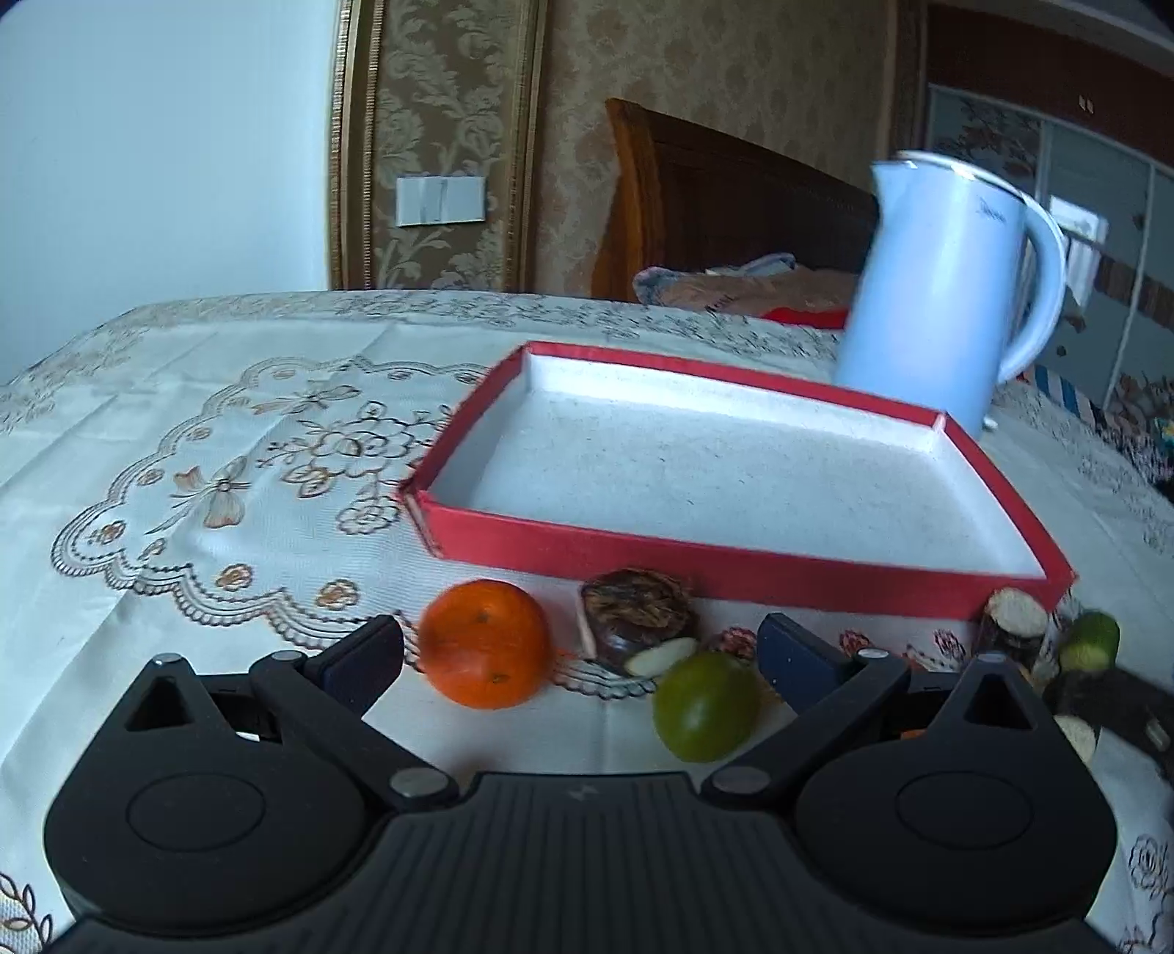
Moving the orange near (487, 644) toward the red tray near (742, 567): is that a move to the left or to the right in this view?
right
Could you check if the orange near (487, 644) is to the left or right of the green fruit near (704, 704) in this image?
left
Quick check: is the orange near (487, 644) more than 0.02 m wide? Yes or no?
yes
